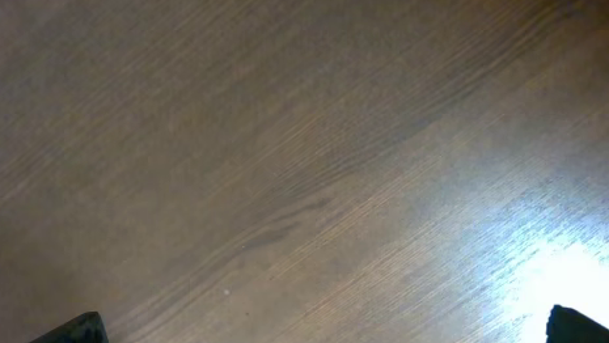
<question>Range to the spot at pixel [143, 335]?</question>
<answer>Close to 39.5 cm.</answer>
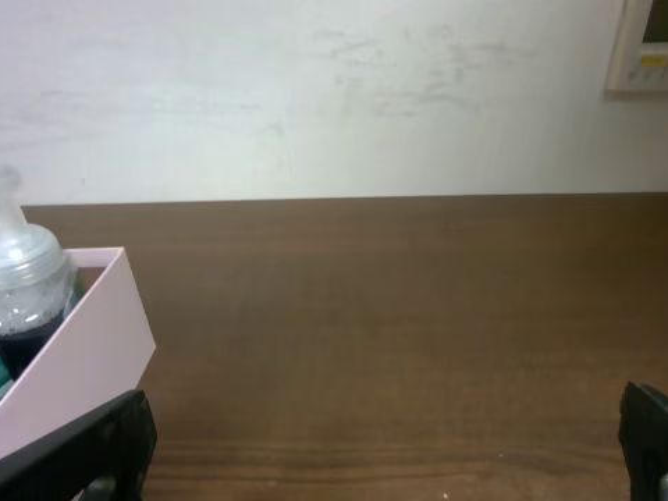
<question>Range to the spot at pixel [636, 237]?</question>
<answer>Close to 49.8 cm.</answer>
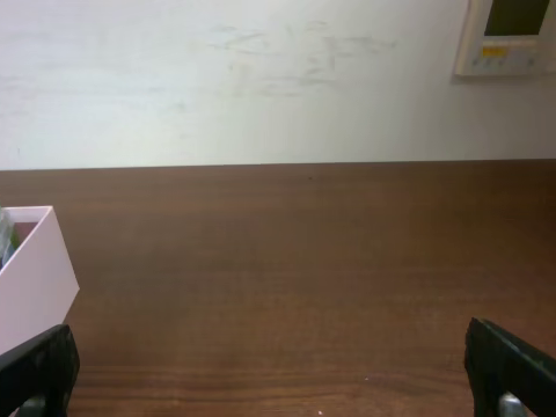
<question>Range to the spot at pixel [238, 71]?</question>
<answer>Close to 55.6 cm.</answer>
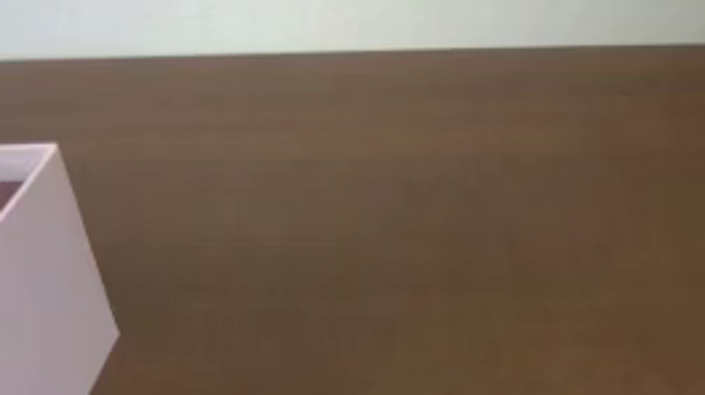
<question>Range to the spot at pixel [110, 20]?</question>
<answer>Close to 64.9 cm.</answer>
